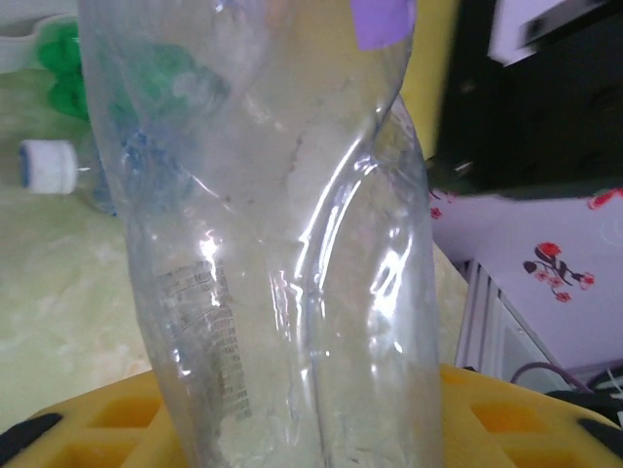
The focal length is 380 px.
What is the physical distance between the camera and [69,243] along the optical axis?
0.789 ft

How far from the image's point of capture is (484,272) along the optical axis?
63.7cm

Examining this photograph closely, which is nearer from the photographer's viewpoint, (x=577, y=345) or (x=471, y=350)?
(x=471, y=350)

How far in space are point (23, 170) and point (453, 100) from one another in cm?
22.3

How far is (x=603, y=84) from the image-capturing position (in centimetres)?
9.1

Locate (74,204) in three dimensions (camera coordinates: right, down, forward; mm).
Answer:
(-158, -20, 253)

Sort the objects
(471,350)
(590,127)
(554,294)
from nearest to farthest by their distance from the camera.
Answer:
(590,127)
(471,350)
(554,294)

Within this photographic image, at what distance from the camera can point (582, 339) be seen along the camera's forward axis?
24.56 inches

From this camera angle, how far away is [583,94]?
9.5 cm

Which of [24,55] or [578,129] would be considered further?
[24,55]

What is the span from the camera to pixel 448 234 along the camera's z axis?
63.3 cm

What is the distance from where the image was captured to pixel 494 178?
11.7cm

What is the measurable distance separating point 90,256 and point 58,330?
4.9 centimetres

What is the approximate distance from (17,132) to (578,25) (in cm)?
30.4

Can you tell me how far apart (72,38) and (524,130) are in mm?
257

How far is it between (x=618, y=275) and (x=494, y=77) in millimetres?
587

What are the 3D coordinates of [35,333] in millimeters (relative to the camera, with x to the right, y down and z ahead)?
(-153, 55, 209)

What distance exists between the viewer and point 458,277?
0.569m

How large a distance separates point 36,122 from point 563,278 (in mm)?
684

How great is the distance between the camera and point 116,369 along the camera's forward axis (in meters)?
0.227

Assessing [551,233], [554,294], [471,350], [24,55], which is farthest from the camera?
[554,294]

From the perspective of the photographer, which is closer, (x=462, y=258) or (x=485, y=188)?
(x=485, y=188)

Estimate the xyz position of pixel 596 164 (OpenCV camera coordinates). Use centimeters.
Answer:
(6.6, -1.6, 8.7)
